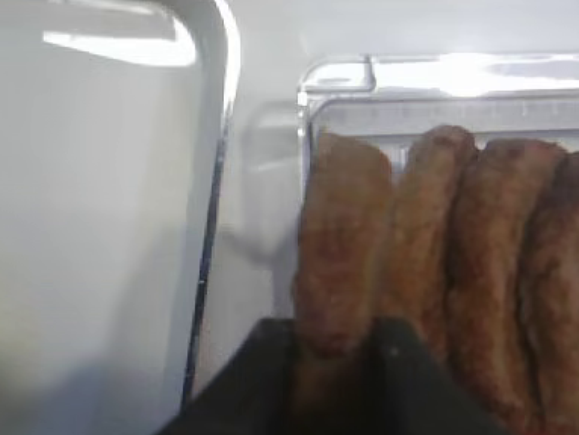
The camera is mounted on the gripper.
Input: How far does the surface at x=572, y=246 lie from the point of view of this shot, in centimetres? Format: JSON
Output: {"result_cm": 19.6}
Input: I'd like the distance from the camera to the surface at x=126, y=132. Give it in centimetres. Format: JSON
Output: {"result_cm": 24.0}
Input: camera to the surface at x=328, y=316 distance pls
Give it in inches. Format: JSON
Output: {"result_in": 4.5}
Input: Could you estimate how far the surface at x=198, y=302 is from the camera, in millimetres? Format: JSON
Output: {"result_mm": 237}
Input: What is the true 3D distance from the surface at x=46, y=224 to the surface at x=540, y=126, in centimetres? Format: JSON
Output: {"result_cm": 16.8}
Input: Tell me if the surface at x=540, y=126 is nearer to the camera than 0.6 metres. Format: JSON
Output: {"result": true}
